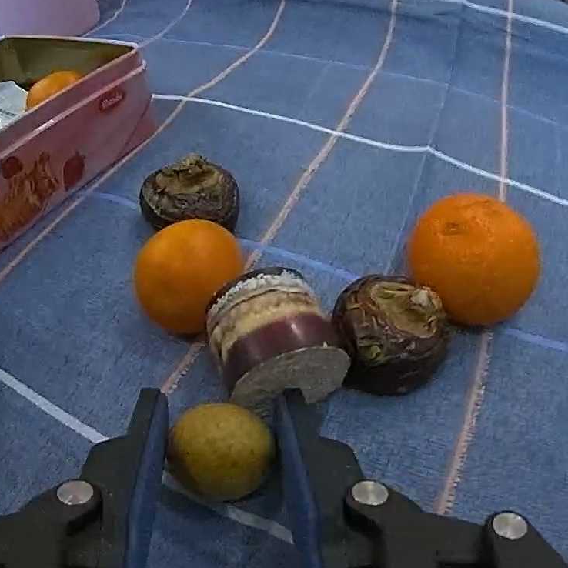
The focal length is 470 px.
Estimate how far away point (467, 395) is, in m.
0.127
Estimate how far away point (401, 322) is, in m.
0.124
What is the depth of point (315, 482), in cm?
8.2
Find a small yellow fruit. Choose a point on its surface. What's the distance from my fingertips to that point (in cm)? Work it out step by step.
Where the fingertips would meet: pixel (219, 409), depth ≈ 12.9 cm
Small yellow fruit: pixel (221, 449), depth ≈ 10.5 cm
Forward = object depth - fingertip depth = 10.5 - 12.9 = -2.4 cm
Right of the fingertips ≈ 0.0 cm
Down from the fingertips ≈ 0.3 cm
Distance = sqrt(forward^2 + right^2 + down^2) = sqrt((-2.4)^2 + 0.0^2 + 0.3^2) = 2.4 cm
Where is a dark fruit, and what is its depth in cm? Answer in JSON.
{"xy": [392, 325], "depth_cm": 12.4}
